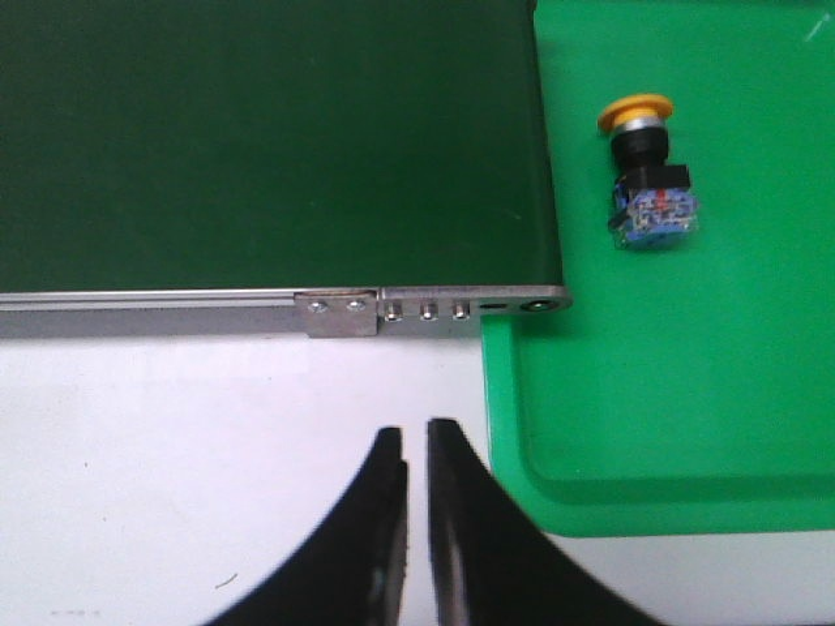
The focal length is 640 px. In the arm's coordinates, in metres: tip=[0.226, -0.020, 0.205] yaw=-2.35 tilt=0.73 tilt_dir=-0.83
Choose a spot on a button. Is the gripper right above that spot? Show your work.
Button: at (646, 176)
Going straight down, the gripper lands at: (410, 519)
Offset right in the image ≈ 0.120 m
Offset up in the image ≈ 0.159 m
Image right, in the arm's axes = (cos(yaw), sin(yaw)) = (cos(-2.35), sin(-2.35)) = (-0.703, -0.711)
Image up, in the arm's axes = (-sin(yaw), cos(yaw)) = (0.711, -0.703)
Move = offset right × image right + offset up × image up = 0.120 × (-0.703, -0.711) + 0.159 × (0.711, -0.703) = (0.029, -0.197) m
Goal = tip + move = (0.226, -0.020) + (0.029, -0.197) = (0.255, -0.217) m
Length of the move = √(0.029² + (-0.197)²) = 0.199 m
Lined up (within 0.02 m)? 0.199 ≥ 0.02, so no
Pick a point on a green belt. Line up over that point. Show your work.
Green belt: at (262, 131)
Going straight down, the gripper lands at: (410, 519)
Offset right in the image ≈ -0.061 m
Offset up in the image ≈ 0.152 m
Image right, in the arm's axes = (cos(yaw), sin(yaw)) = (cos(-2.35), sin(-2.35)) = (-0.703, -0.711)
Image up, in the arm's axes = (-sin(yaw), cos(yaw)) = (0.711, -0.703)
Move = offset right × image right + offset up × image up = -0.061 × (-0.703, -0.711) + 0.152 × (0.711, -0.703) = (0.151, -0.063) m
Goal = tip + move = (0.226, -0.020) + (0.151, -0.063) = (0.377, -0.083) m
Length of the move = √(0.151² + (-0.063)²) = 0.164 m
Lined up before moving (within 0.02 m)? 0.164 ≥ 0.02, so no
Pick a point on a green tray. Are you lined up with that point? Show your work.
Green tray: at (679, 432)
Going straight down, the gripper lands at: (410, 519)
Offset right in the image ≈ 0.131 m
Offset up in the image ≈ 0.038 m
Image right, in the arm's axes = (cos(yaw), sin(yaw)) = (cos(-2.35), sin(-2.35)) = (-0.703, -0.711)
Image up, in the arm's axes = (-sin(yaw), cos(yaw)) = (0.711, -0.703)
Move = offset right × image right + offset up × image up = 0.131 × (-0.703, -0.711) + 0.038 × (0.711, -0.703) = (-0.065, -0.120) m
Goal = tip + move = (0.226, -0.020) + (-0.065, -0.120) = (0.161, -0.140) m
Length of the move = √((-0.065)² + (-0.120)²) = 0.136 m
Lined up (within 0.02 m)? 0.136 ≥ 0.02, so no
